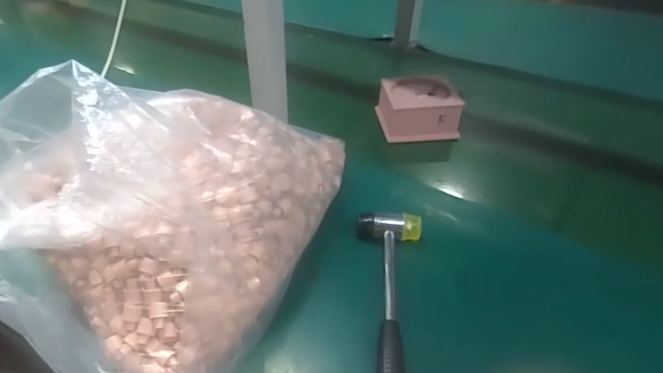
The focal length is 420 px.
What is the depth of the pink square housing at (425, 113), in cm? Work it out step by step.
Endpoints: (375, 108), (463, 108)
Actual span ≈ 13.7 cm
Apparent span = 463 − 375 = 88 px
Distance = focal length × actual span / apparent span = 420 × 13.7 / 88 = 65.4 cm
